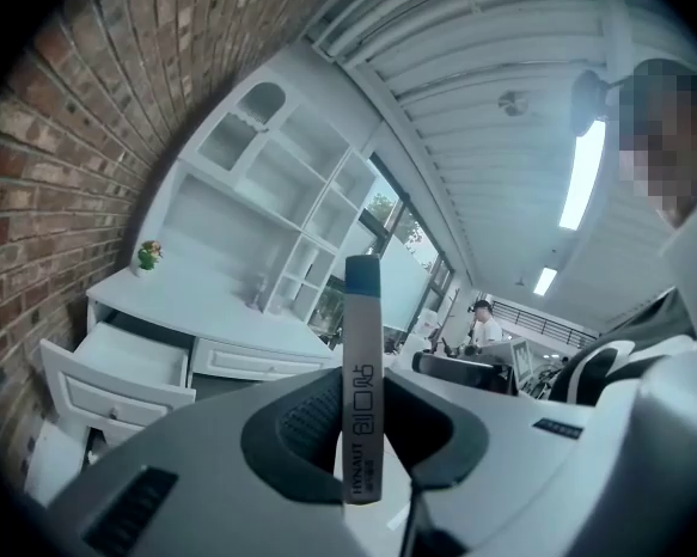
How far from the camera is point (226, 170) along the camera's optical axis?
660mm

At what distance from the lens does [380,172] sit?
191.3 cm

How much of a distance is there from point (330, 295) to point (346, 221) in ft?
3.308

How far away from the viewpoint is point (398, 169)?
1.923 metres

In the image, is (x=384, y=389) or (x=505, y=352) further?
(x=505, y=352)

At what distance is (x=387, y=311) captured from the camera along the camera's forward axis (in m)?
2.726

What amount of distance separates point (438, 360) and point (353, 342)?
0.143 m

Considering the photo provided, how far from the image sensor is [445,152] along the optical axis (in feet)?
5.393

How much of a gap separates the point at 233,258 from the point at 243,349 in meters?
0.708

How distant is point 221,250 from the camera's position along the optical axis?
0.999 m

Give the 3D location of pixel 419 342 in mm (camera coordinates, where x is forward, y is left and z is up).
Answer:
(2517, -1061, -970)

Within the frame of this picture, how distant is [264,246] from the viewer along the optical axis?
1.168m

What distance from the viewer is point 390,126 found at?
1468 mm

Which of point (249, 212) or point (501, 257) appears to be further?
point (501, 257)

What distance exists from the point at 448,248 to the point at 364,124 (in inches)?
105.18

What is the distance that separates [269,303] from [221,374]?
466mm

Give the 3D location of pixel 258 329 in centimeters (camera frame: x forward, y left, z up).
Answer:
(74.5, 40.0, -22.5)

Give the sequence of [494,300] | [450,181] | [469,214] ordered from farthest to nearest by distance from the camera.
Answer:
[494,300] > [469,214] > [450,181]

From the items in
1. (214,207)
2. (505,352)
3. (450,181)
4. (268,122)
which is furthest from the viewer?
(450,181)

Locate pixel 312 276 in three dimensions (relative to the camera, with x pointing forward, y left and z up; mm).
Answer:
(1248, 250, 13)

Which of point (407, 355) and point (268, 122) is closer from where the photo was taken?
point (268, 122)

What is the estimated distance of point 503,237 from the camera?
2281mm

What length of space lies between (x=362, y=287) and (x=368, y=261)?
0.68 inches
